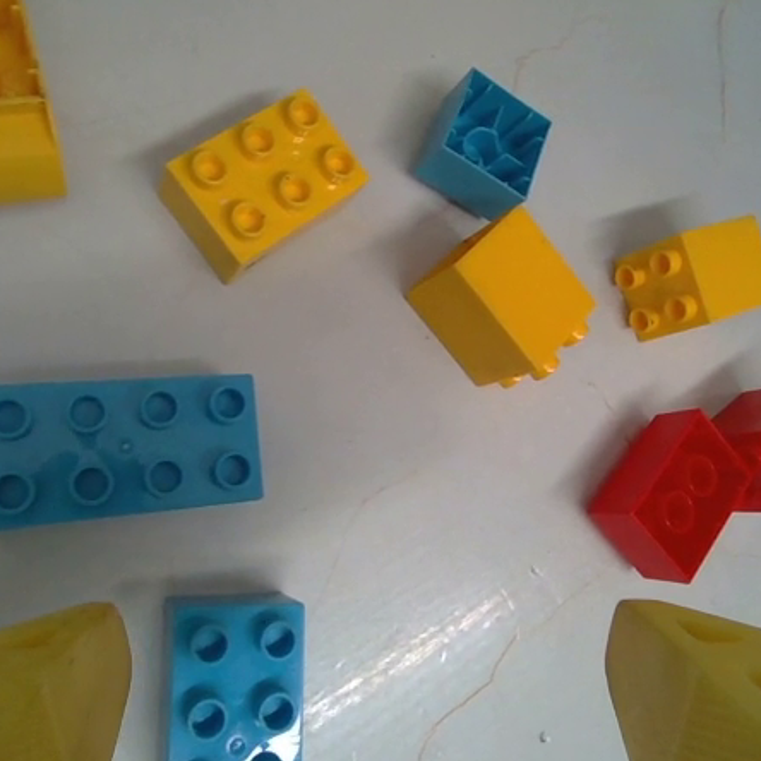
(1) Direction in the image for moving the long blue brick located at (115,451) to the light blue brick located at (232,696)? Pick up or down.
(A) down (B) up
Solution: (A) down
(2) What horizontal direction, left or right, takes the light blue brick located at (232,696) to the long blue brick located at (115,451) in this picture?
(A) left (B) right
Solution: (A) left
